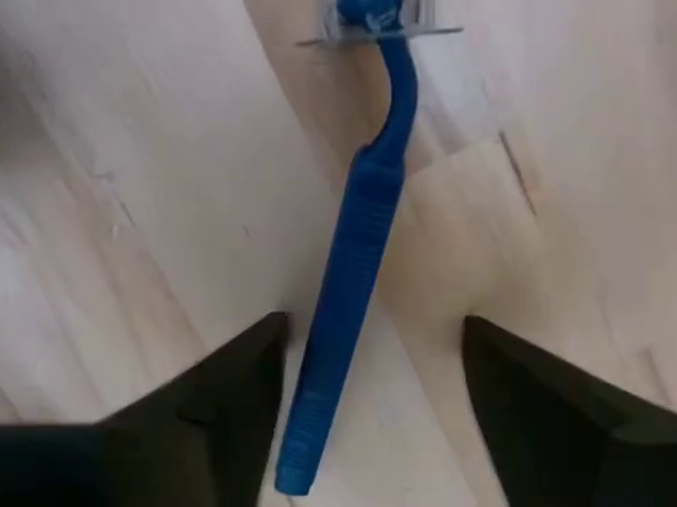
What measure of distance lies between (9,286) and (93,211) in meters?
0.027

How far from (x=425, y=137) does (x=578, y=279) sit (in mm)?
45

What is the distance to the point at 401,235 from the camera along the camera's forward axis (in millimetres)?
95

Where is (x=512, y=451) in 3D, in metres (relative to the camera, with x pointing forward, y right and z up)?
(0.081, 0.031, -0.035)

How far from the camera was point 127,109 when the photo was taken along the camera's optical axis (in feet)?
0.290

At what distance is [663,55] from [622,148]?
1.7cm

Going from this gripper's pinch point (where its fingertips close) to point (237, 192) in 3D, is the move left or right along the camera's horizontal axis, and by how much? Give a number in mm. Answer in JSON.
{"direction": "left", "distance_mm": 29}

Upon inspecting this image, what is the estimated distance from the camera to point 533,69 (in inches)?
3.40

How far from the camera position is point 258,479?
83mm

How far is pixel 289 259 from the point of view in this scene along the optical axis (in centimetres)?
9.6

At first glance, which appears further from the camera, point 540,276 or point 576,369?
point 540,276

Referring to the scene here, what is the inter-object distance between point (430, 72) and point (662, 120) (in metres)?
0.046

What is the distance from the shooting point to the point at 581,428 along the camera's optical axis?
0.205 feet

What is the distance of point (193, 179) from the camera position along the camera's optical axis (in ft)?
0.302

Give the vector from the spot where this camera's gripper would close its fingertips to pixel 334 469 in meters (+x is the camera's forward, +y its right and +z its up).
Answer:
(0.001, -0.009, -0.033)

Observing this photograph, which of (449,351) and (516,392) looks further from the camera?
(449,351)

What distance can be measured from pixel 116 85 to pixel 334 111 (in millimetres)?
42

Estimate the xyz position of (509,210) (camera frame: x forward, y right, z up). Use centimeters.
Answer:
(9.3, 3.5, 0.9)

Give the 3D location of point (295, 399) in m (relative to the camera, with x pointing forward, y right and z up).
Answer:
(0.096, -0.009, -0.031)

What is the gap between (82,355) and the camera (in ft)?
0.336

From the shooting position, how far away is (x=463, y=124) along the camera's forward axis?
0.292ft

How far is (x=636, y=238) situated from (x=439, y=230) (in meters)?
0.041

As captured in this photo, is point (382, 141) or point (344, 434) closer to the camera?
point (382, 141)

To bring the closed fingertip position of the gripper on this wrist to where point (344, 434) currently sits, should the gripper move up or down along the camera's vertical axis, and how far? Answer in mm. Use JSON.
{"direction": "down", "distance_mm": 23}

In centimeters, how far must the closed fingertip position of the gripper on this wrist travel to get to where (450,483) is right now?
4.1
